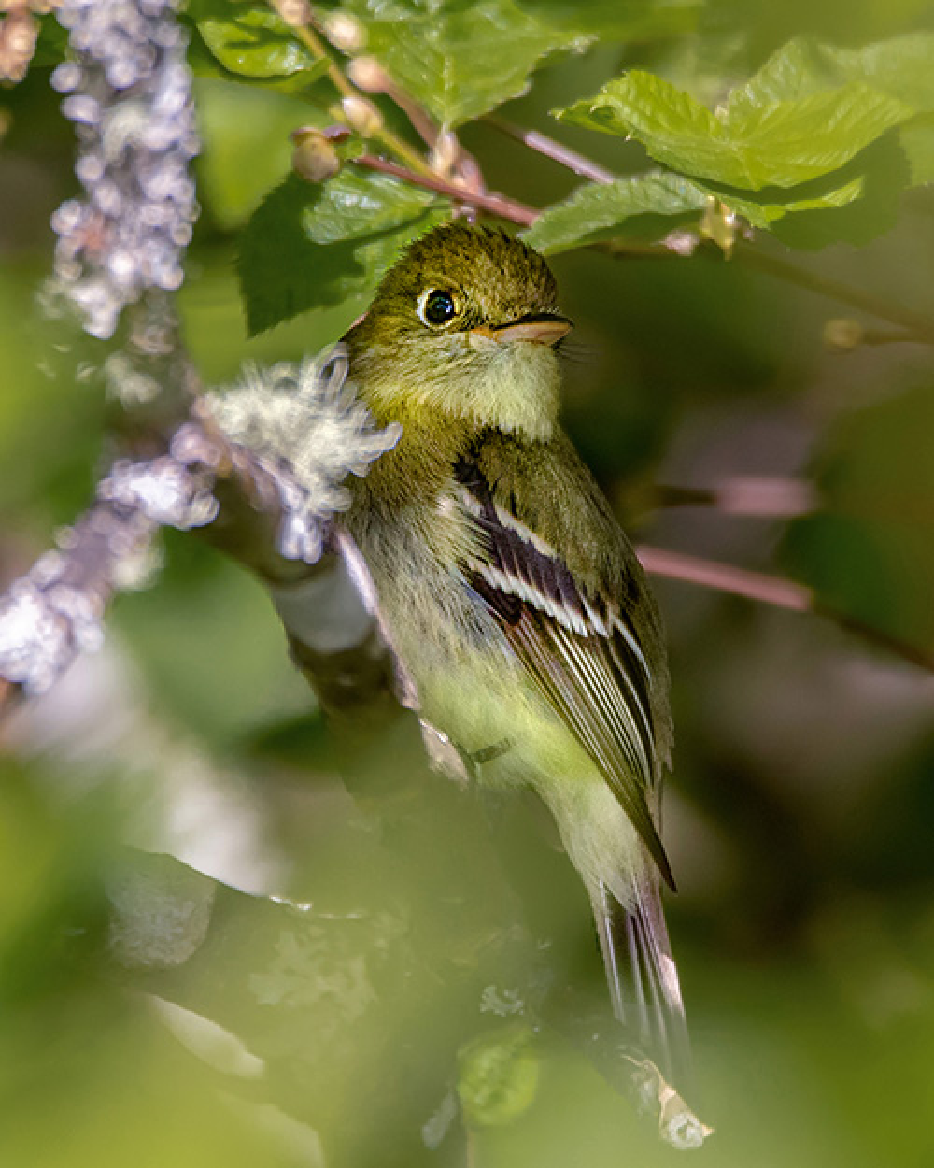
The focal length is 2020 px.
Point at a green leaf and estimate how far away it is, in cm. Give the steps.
Pixel: (742, 129)
Endpoints: (559, 114), (906, 118)
Span in the image = √((906 - 559)² + (118 - 114)²) = 347 px
True span ≈ 5.2 cm
Depth = focal length × true span / span in the image = 2020 × 5.2 / 347 = 30.3 cm
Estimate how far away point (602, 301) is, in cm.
44.9
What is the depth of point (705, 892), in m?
0.438
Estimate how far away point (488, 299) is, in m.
0.373
